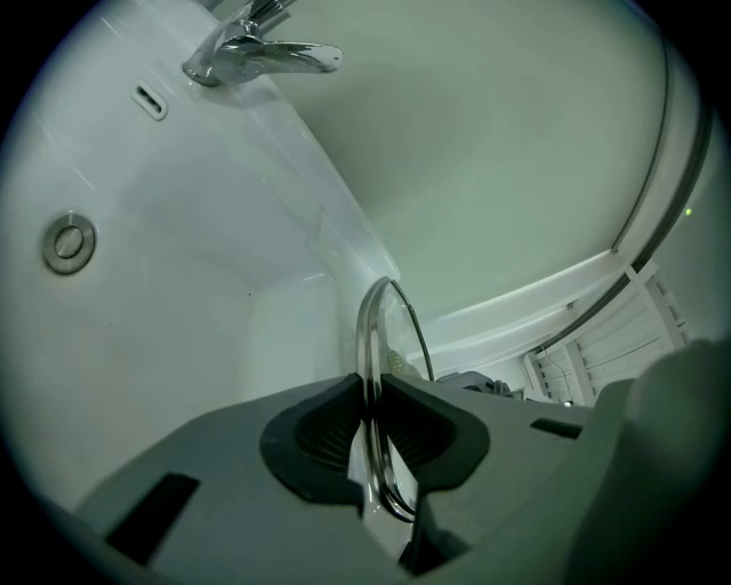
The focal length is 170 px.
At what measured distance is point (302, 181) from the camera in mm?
213

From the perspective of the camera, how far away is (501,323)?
998 mm

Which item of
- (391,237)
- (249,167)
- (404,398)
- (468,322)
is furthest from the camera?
(468,322)

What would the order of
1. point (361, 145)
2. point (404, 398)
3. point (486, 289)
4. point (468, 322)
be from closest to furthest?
point (404, 398) < point (361, 145) < point (486, 289) < point (468, 322)

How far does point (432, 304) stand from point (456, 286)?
0.192 m

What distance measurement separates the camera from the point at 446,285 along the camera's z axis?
821mm

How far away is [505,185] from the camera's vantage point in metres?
0.400

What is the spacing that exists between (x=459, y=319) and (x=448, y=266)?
0.611m

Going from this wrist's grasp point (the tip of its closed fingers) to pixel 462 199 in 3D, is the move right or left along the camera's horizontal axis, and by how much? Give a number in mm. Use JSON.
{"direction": "right", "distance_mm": 277}

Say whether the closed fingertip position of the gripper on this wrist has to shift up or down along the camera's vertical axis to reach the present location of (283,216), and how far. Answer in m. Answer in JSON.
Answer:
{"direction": "up", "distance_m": 0.156}

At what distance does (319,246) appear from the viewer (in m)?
0.266

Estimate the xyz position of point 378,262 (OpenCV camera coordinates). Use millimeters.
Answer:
(27, -69, 393)

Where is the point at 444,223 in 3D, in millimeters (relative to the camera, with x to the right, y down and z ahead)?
(254, -225, 514)

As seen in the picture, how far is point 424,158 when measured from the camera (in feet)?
1.136

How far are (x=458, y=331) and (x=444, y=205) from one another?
94.5 centimetres

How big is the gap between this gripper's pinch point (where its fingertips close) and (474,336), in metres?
1.222

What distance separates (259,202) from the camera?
17.8 centimetres

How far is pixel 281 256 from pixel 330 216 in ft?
0.351

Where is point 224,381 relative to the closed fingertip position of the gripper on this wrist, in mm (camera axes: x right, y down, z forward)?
(-180, 54, 50)

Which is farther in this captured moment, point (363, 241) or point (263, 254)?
point (363, 241)

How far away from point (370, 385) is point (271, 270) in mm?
209

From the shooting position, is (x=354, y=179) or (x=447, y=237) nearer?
(x=354, y=179)

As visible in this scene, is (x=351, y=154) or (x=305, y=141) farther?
(x=351, y=154)

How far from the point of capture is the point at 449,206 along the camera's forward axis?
1.512 feet

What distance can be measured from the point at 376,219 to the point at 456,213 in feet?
0.846

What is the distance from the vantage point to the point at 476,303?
107.4cm

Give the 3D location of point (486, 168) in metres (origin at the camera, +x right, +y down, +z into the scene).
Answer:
(0.330, -0.343, 0.361)
